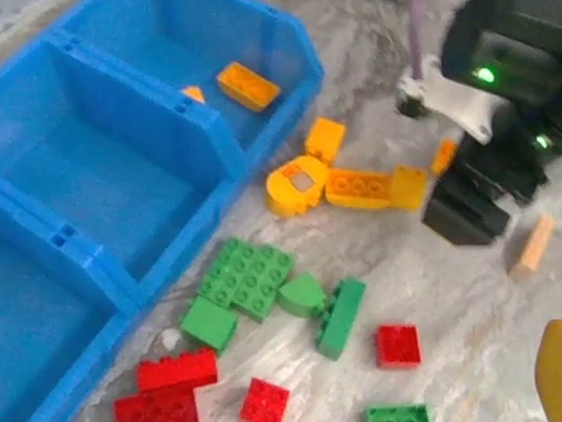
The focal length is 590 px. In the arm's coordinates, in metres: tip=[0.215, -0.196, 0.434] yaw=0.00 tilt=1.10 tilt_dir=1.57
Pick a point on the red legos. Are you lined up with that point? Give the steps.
Red legos: at (176, 370)
Spot straight below the gripper: below the image
Offset right in the image ≈ -0.055 m
Offset up in the image ≈ 0.106 m
Image right, in the arm's axes = (cos(yaw), sin(yaw)) = (cos(0.00), sin(0.00)) = (1.000, 0.000)
Image up, in the arm's axes = (-sin(yaw), cos(yaw)) = (0.000, 1.000)
Move = offset right × image right + offset up × image up = -0.055 × (1.000, 0.000) + 0.106 × (0.000, 1.000) = (-0.055, 0.106) m
Goal = tip + move = (0.215, -0.196) + (-0.055, 0.106) = (0.160, -0.090) m
Distance to move = √((-0.055)² + 0.106²) = 0.119 m
Lined up (within 0.02 m)? 0.119 ≥ 0.02, so no
